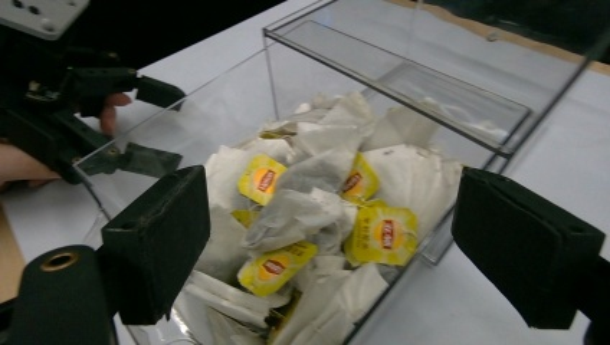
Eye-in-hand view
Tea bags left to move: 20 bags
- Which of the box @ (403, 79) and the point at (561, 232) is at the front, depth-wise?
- It looks like the point at (561, 232) is nearer.
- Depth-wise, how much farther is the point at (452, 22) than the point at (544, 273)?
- The gap is 225mm.
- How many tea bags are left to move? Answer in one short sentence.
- There are 20 bags left to move.
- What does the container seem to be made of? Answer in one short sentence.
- It seems to be made of clear plastic.
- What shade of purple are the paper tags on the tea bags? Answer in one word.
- Yellow
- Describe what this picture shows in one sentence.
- A clear box full of tea bags with yellow tags sits on a white surface, with black gripper fingers at the sides and another dark robotic gripper at the upper left.
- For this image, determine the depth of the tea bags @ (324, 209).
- I'd say 142mm.
